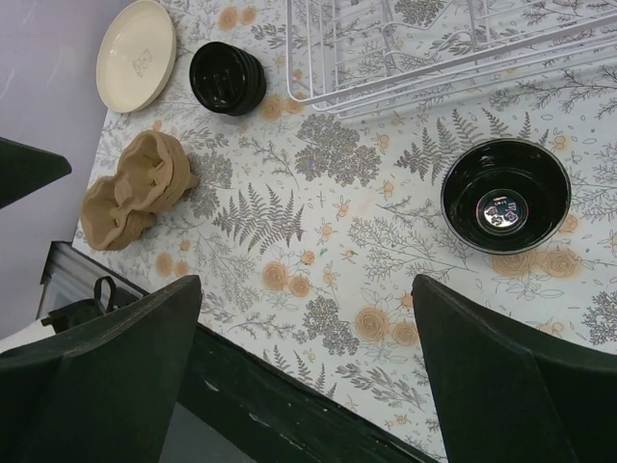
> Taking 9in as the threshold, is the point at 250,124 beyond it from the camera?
yes
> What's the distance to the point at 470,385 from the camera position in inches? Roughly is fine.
4in
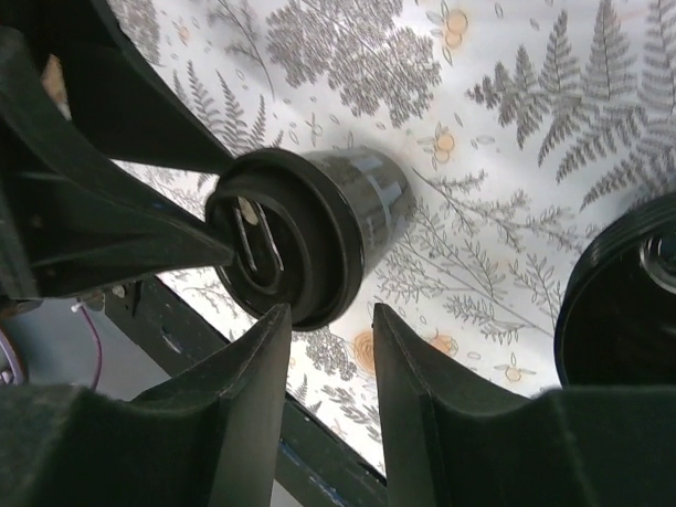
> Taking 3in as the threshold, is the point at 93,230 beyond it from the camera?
yes
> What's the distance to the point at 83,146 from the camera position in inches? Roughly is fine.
5in
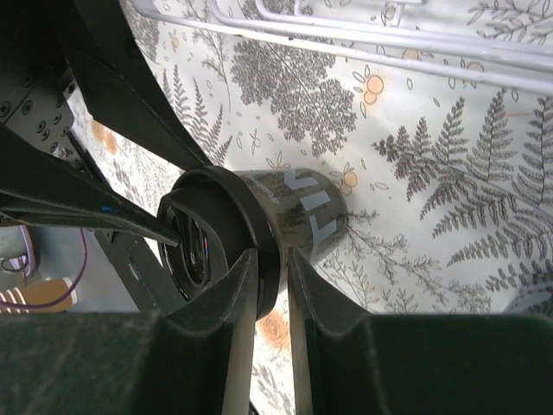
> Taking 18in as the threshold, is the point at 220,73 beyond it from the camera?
no
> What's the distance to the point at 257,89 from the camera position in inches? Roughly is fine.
10in
